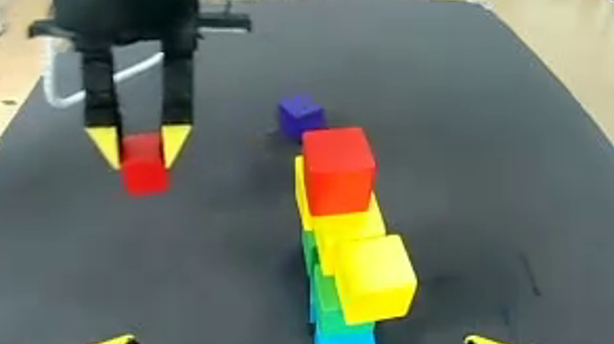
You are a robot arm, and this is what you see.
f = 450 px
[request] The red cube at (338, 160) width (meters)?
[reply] 0.031 meters
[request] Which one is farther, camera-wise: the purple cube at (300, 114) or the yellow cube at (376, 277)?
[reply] the purple cube
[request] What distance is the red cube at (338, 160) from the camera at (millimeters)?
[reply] 203 millimeters
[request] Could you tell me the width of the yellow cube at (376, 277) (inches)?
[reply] 1.3 inches
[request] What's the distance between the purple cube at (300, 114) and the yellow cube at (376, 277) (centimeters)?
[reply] 22.1 centimeters
